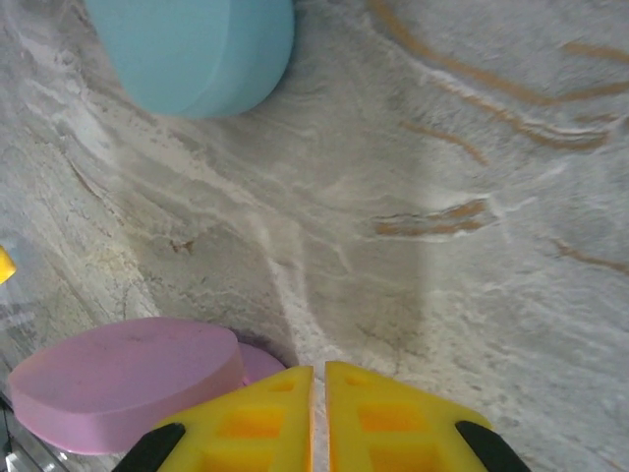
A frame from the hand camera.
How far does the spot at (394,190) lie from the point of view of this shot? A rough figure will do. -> approximately 80 millimeters
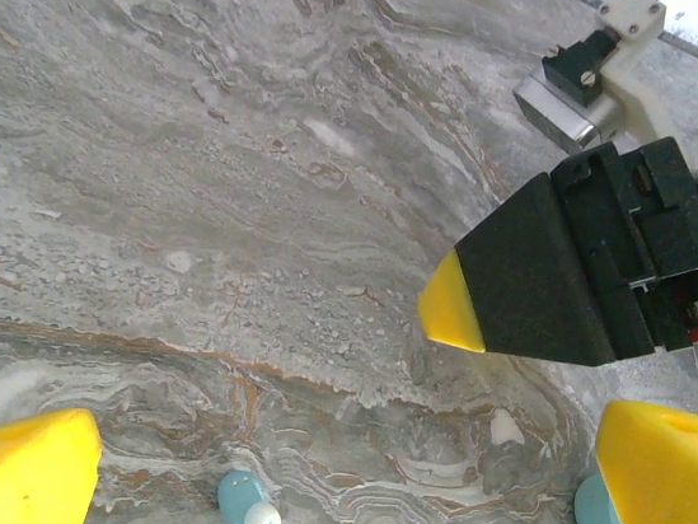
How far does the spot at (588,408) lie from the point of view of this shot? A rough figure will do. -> approximately 289 millimeters
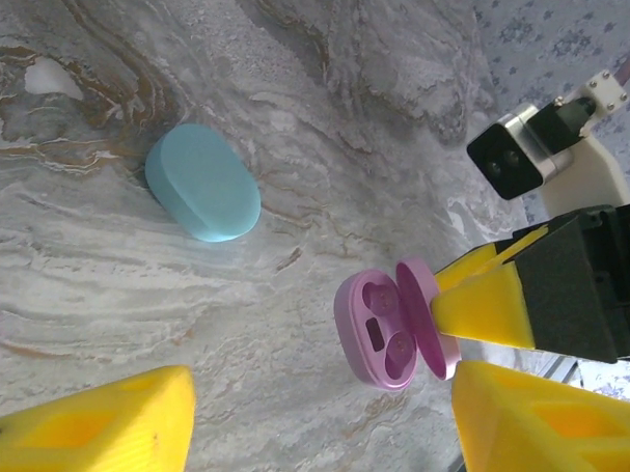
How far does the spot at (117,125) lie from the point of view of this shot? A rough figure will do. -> approximately 190 millimeters
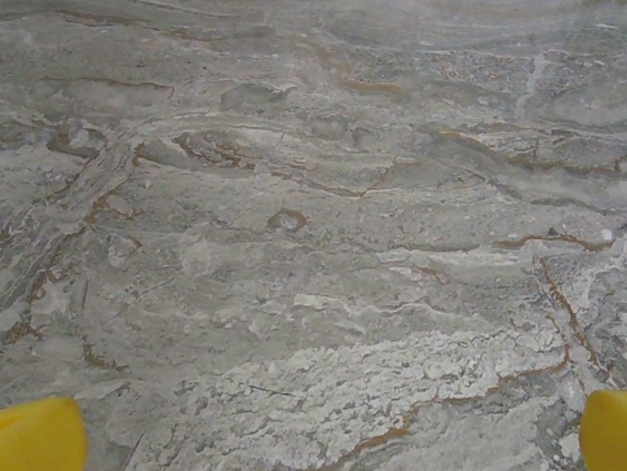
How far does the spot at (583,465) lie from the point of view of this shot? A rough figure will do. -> approximately 143 millimeters
